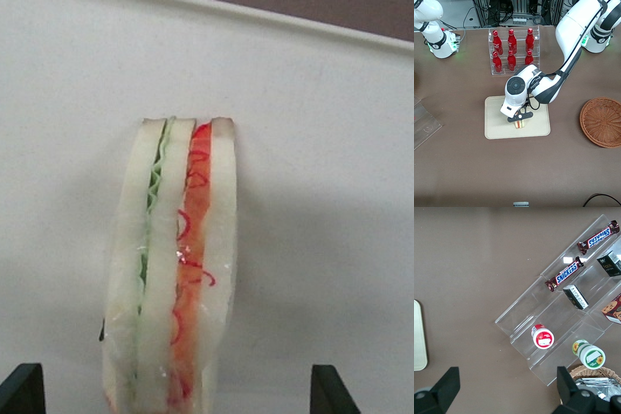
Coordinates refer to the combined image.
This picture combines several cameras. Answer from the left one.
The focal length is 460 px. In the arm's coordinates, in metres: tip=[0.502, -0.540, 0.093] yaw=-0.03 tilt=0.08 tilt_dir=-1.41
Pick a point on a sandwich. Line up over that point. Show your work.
Sandwich: at (174, 290)
Spot straight below the gripper: (182, 362)
Gap right in the image ≈ -0.003 m
Gap up in the image ≈ 0.023 m
Image right, in the arm's axes = (cos(yaw), sin(yaw)) = (cos(-0.03), sin(-0.03)) = (1.000, -0.030)
Image up, in the arm's axes = (-sin(yaw), cos(yaw)) = (0.030, 1.000)
Move = gap right × image right + gap up × image up = -0.003 × (1.000, -0.030) + 0.023 × (0.030, 1.000) = (-0.002, 0.023) m
Goal = tip + move = (0.502, -0.540) + (-0.002, 0.023) = (0.500, -0.517) m
Length of the move = √((-0.002)² + 0.023²) = 0.023 m
Lined up before moving (within 0.02 m)? 0.023 ≥ 0.02, so no
